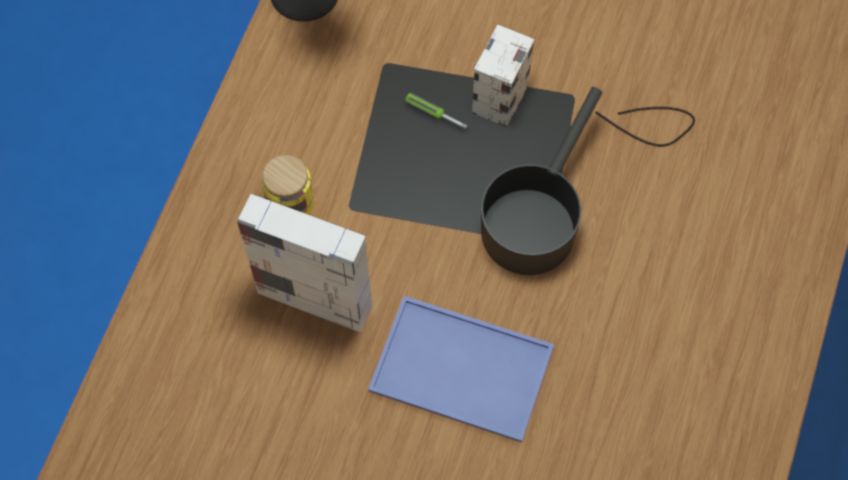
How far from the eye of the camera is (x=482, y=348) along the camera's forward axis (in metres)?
2.482

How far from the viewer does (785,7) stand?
2.757 meters

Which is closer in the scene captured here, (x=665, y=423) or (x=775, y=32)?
(x=665, y=423)

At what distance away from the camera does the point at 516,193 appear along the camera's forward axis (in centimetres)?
259.8

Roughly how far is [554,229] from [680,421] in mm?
400

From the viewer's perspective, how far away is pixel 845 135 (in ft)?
8.683

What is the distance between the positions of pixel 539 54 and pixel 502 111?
0.174m

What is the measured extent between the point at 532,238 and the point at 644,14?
1.685 ft

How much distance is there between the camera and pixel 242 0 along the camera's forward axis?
381.6cm

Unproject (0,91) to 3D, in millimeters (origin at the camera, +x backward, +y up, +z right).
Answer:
(-3710, 376, -1072)

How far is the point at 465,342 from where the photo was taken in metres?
2.487

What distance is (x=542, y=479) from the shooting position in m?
2.393

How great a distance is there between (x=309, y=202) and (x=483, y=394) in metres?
0.450

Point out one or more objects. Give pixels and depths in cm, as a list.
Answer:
- jar [288,183]: 248.1 cm

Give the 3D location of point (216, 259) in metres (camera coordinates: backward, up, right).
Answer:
(-2.555, -0.034, -0.362)

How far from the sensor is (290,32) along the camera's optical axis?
2.741m
